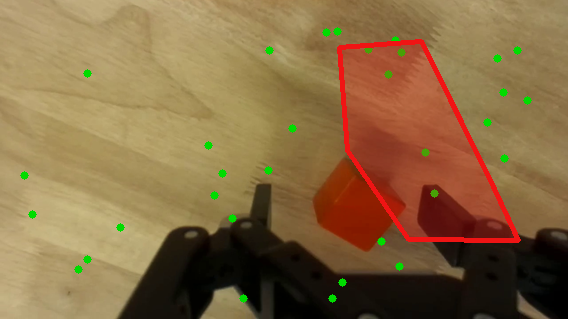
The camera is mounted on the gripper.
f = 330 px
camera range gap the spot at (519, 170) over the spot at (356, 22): 2.6 cm
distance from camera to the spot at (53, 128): 17.5 cm
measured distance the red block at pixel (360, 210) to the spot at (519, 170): 10.3 cm
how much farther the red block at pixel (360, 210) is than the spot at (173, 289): 7.0 cm
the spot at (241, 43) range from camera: 16.2 cm
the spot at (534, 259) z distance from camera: 11.1 cm
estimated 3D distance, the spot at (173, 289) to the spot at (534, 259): 11.7 cm
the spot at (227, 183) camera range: 18.7 cm
